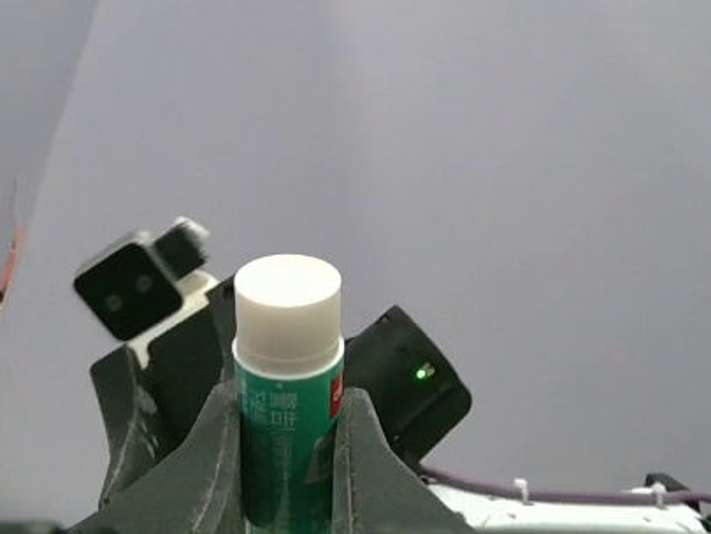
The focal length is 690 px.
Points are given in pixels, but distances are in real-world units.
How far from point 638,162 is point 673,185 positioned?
1.72 inches

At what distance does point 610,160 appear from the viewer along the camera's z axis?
0.76 metres

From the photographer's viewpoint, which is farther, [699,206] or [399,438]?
[699,206]

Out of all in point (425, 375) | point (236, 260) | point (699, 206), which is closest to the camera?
point (425, 375)

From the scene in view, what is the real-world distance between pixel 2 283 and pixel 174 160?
0.30 m

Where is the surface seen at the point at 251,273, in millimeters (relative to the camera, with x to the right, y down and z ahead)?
(-17, 1, 116)

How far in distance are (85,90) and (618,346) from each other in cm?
71.0

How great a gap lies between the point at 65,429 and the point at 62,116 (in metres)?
0.41

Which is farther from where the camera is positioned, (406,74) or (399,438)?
(406,74)

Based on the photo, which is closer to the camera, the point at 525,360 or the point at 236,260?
the point at 525,360

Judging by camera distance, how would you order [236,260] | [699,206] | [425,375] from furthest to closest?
[236,260], [699,206], [425,375]

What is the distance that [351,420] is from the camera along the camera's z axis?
0.384 ft

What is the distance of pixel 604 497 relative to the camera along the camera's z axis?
450mm

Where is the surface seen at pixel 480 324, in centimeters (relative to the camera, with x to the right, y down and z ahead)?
(14.1, 6.6, 78.7)

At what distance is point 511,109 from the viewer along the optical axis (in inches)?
30.55

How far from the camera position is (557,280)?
2.530 feet

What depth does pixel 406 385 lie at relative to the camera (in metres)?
0.35

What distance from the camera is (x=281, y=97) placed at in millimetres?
822

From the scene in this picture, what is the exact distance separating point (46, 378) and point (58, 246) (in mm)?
176

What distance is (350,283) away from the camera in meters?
0.81

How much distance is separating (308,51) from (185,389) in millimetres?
600

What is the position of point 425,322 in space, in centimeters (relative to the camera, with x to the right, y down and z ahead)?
(8.0, 6.5, 79.8)

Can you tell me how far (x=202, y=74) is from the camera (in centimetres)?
83.9
